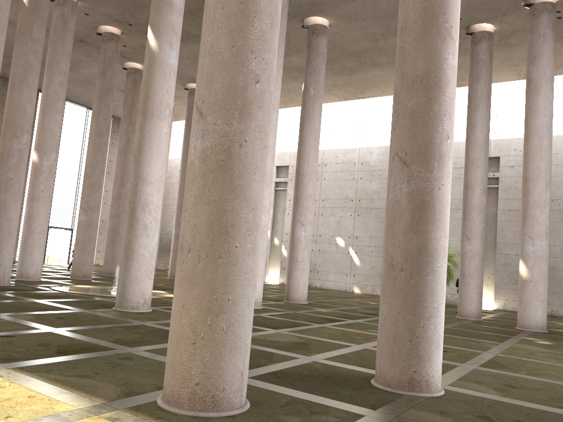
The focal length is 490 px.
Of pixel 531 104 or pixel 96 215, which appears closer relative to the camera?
pixel 531 104

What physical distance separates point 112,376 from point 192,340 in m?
1.55

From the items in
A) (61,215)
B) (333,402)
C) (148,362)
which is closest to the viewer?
(333,402)

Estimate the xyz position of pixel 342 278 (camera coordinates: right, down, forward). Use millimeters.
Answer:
(3439, 3809, 27351)

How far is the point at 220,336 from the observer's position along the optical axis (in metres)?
4.42

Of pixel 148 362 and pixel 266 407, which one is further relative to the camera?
pixel 148 362

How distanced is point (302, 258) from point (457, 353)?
28.4 feet

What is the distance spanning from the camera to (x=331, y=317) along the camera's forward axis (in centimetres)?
1342

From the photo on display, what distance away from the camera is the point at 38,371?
531cm

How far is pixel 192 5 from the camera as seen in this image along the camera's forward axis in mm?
18036

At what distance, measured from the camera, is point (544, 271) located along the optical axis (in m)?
14.6

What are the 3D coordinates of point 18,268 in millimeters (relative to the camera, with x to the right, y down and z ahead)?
(-9092, 1986, 16851)

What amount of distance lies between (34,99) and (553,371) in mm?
15329

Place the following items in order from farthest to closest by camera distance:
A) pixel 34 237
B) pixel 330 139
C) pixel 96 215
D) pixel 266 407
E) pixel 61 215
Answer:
pixel 61 215 > pixel 330 139 > pixel 96 215 > pixel 34 237 > pixel 266 407

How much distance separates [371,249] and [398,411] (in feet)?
72.2

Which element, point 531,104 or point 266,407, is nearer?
point 266,407

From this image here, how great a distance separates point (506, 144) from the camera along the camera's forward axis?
2358 centimetres

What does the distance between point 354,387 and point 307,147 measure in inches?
498

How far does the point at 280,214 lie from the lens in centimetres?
3048

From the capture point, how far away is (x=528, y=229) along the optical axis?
48.7 feet

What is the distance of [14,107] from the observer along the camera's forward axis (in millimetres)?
14648

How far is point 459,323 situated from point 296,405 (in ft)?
36.9

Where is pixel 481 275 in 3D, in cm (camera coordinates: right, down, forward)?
(689, 220, 1677)
